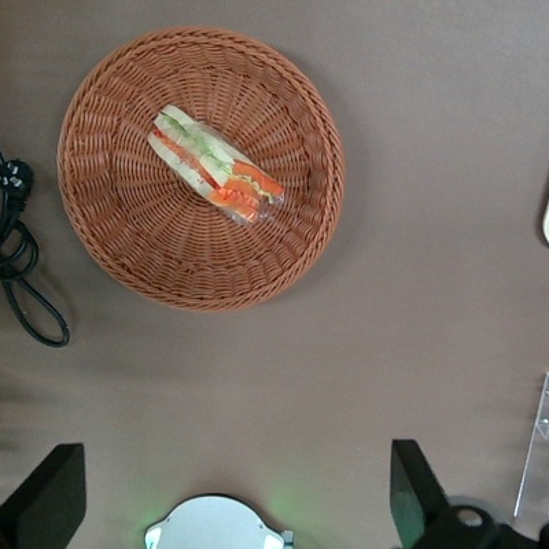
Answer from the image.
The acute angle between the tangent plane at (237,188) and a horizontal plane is 61°.
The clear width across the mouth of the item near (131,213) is 10.8 inches.
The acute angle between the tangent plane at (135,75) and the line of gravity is 36°.
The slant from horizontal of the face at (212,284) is 50°.
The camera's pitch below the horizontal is 70°.
